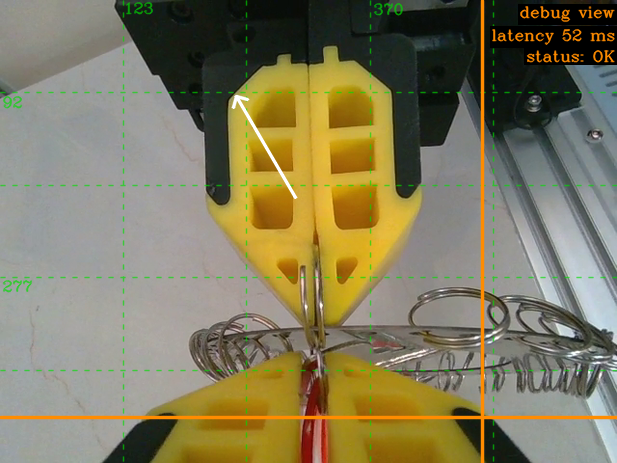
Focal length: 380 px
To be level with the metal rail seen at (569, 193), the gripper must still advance 19.5 centimetres.
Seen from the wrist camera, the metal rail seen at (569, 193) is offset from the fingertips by 19.0 centimetres right.
